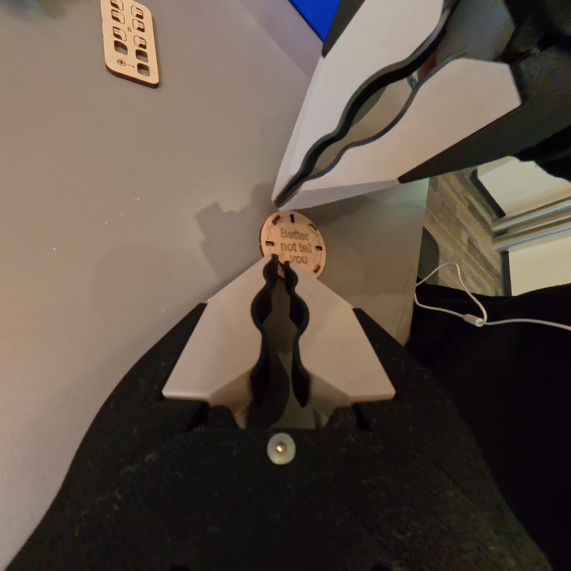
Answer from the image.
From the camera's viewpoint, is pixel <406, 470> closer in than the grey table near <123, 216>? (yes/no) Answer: yes
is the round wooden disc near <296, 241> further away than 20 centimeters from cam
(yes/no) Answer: no
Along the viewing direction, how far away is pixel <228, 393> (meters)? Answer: 0.065
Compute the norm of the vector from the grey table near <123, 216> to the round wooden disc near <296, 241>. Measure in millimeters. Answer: 101
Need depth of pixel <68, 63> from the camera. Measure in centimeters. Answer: 11.8
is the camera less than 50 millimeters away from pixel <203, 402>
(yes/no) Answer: no
